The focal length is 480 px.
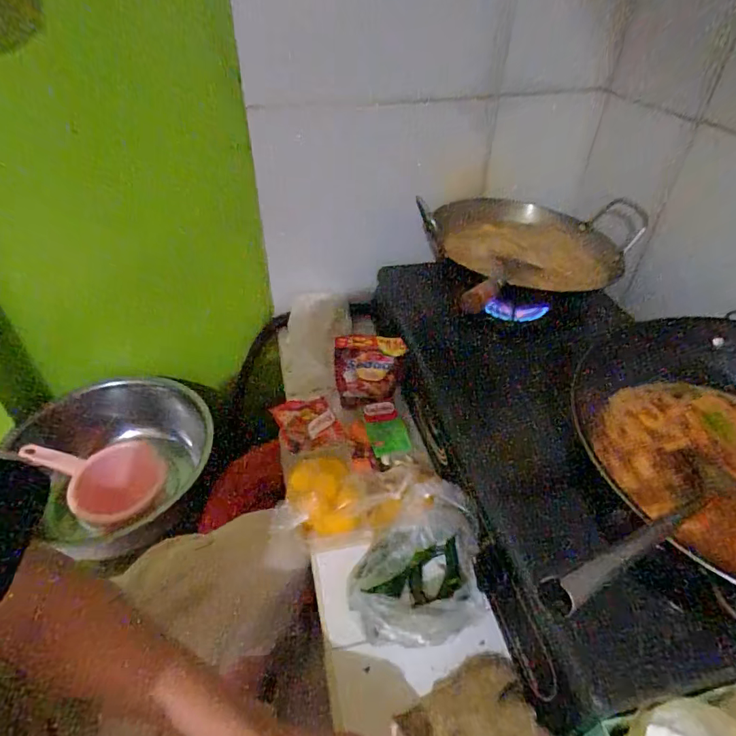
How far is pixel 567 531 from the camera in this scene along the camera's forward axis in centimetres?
49.8

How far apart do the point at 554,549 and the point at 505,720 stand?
0.164 meters

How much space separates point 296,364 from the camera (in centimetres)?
89.1

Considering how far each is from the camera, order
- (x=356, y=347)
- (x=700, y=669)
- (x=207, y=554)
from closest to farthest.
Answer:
(x=700, y=669) < (x=207, y=554) < (x=356, y=347)

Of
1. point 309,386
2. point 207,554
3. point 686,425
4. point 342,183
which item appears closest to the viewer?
point 686,425

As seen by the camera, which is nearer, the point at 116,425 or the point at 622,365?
the point at 622,365

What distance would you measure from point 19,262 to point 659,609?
3.398 ft

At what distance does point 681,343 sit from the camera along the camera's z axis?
1.905ft

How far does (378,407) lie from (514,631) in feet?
1.115

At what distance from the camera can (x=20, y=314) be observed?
2.919 ft

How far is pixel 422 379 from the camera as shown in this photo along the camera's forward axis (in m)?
0.722

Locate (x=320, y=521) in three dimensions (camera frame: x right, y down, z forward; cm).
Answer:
(-5.9, 18.8, 58.3)

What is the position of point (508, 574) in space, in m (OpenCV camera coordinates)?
(0.148, 0.217, 0.500)

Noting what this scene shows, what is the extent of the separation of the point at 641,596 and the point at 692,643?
0.050 meters

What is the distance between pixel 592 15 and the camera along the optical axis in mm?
443

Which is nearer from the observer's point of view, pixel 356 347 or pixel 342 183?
pixel 342 183

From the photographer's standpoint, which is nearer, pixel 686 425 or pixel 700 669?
pixel 700 669

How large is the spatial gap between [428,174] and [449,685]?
24.44 inches

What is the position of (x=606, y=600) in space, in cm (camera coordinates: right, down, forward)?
(23.4, 22.8, 46.6)

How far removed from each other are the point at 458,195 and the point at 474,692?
0.681 m

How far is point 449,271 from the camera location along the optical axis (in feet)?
2.719

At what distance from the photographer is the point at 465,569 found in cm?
50.8

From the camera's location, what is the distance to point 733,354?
0.555 metres
